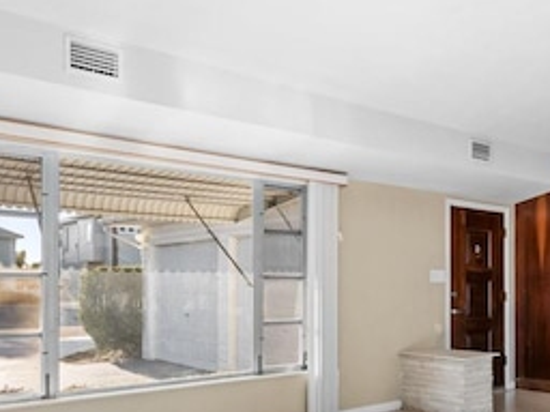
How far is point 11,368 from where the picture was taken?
4.69 metres

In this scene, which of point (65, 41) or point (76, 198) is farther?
point (76, 198)

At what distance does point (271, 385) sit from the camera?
18.5 feet

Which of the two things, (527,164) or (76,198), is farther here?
(527,164)

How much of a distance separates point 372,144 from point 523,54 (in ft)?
4.43

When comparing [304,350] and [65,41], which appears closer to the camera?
[65,41]

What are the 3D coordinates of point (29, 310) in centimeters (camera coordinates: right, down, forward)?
(-158, 73, 481)

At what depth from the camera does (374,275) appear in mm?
6373

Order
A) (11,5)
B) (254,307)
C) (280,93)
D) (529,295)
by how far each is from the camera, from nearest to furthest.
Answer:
(11,5), (280,93), (254,307), (529,295)

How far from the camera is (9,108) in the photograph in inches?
174

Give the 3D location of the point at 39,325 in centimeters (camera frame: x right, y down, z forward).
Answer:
(-152, 83, 482)

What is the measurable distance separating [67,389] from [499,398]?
4383 mm

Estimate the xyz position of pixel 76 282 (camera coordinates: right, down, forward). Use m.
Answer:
(-1.34, 0.57, 5.02)

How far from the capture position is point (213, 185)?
5782mm

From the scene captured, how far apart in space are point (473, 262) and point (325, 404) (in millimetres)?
2647

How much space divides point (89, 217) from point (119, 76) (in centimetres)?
135

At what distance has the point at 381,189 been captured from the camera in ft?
21.4

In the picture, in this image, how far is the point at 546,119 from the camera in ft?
19.7

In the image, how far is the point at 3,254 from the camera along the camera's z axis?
4.77m

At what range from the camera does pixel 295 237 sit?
19.6 ft

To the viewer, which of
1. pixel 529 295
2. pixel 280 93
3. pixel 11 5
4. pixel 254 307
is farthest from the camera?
pixel 529 295

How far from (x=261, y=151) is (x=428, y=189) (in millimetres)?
2233

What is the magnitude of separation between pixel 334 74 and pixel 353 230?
6.18ft
